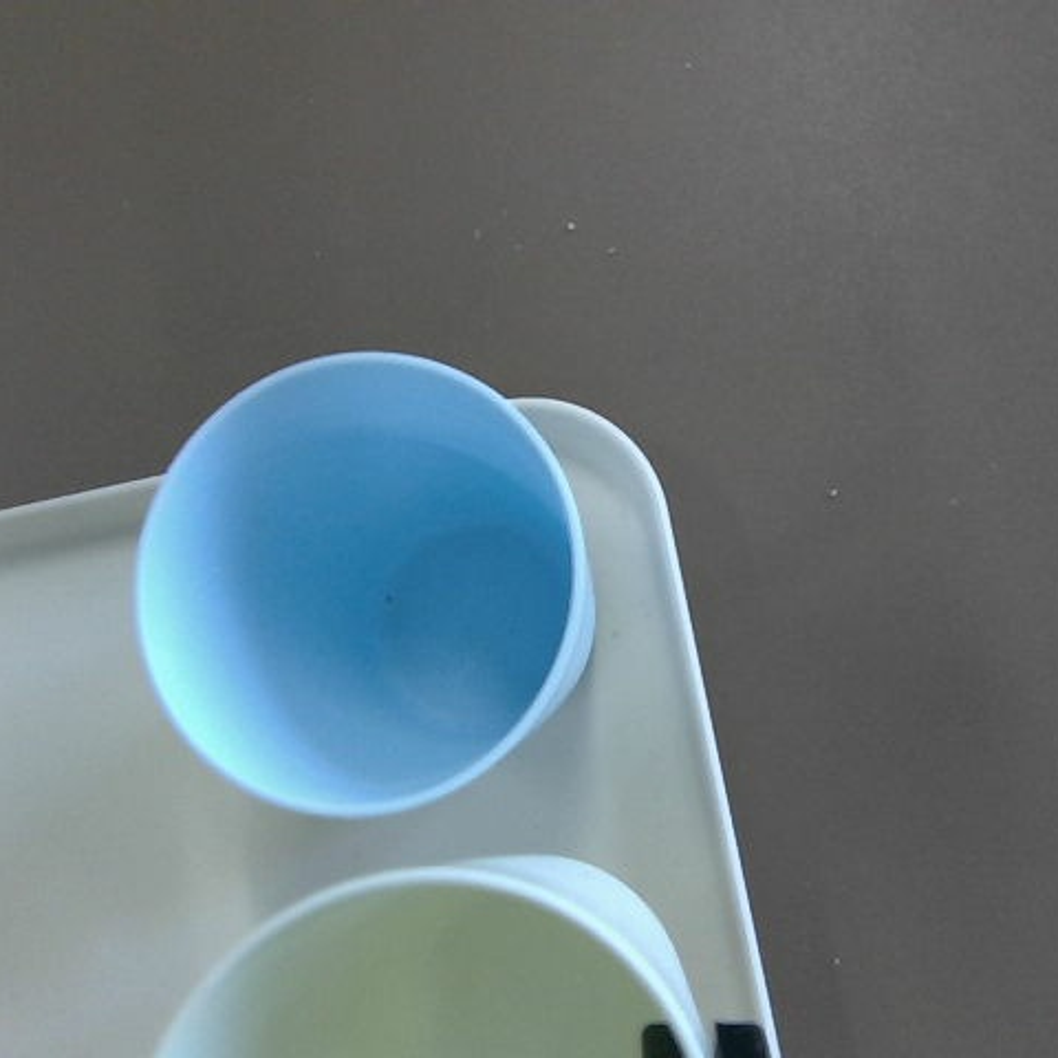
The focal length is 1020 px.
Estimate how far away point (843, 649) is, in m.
0.239
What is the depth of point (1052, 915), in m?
0.223
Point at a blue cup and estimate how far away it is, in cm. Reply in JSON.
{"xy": [364, 589], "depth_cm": 24.4}
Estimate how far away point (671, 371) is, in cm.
25.7
